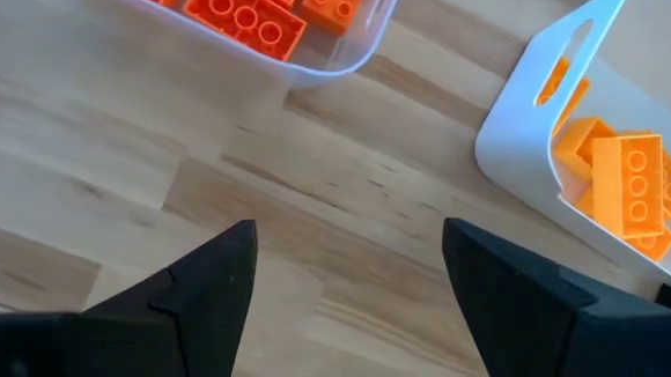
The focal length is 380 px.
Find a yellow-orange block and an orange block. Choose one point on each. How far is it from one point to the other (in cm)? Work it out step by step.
Yellow-orange block: at (587, 128), depth: about 25.6 cm
Orange block: at (225, 5), depth: about 22.2 cm
Gap across the image: about 25.1 cm
Depth gap = 25.6 - 22.2 = 3.4 cm
Total distance = sqrt(gap across the image^2 + depth gap^2) = sqrt(25.1^2 + 3.4^2) = 25.3 cm
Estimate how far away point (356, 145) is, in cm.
26.0
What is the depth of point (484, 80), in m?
0.275
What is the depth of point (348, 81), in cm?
25.9
